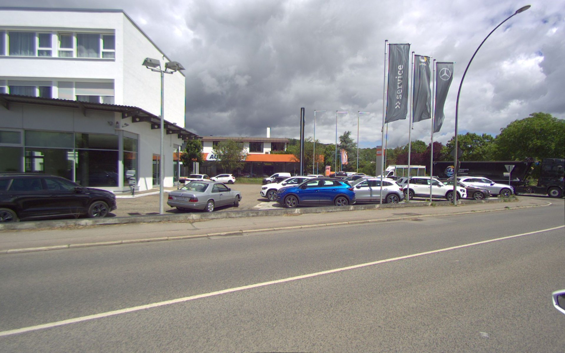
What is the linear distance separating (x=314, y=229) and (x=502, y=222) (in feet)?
23.1

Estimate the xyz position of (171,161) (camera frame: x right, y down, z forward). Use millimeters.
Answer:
(-10648, -1541, 27207)

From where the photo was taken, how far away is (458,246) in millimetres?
6565

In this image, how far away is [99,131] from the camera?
1793 centimetres

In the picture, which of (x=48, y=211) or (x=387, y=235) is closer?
(x=387, y=235)

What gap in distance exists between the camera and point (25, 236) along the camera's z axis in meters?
6.64

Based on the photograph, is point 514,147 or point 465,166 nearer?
point 465,166

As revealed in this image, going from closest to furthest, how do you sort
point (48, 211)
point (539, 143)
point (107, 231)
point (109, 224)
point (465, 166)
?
point (107, 231), point (109, 224), point (48, 211), point (465, 166), point (539, 143)

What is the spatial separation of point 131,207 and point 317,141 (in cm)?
3361

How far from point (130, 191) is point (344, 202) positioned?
12.9 m

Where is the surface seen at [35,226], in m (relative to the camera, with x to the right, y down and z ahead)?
(-6.57, 1.21, 7.63)

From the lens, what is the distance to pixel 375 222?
10.0m

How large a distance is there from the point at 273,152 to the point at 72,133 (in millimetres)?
33835

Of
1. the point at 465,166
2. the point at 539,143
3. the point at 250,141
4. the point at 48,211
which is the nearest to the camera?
the point at 48,211

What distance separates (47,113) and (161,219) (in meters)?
13.2

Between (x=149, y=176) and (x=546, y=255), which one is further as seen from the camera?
(x=149, y=176)

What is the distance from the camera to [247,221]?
9245 mm

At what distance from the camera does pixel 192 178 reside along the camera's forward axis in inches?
1024

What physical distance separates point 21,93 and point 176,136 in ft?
45.8

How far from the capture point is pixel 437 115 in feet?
64.2

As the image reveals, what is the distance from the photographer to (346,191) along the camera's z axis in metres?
15.4

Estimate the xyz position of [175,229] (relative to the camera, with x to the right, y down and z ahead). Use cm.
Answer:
(-294, 133, 783)

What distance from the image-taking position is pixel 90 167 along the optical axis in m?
17.9
